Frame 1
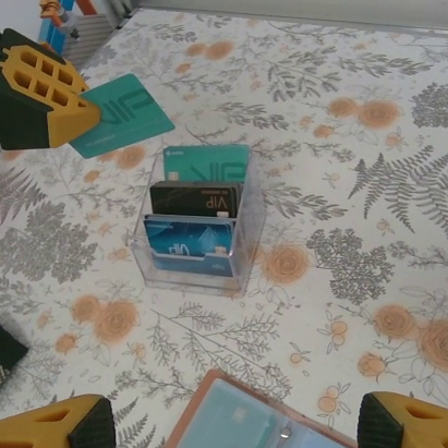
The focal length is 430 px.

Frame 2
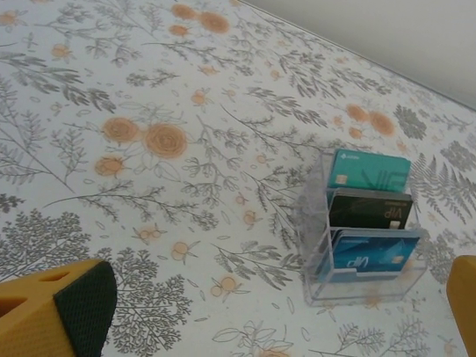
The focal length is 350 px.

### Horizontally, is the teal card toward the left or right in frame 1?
Left.

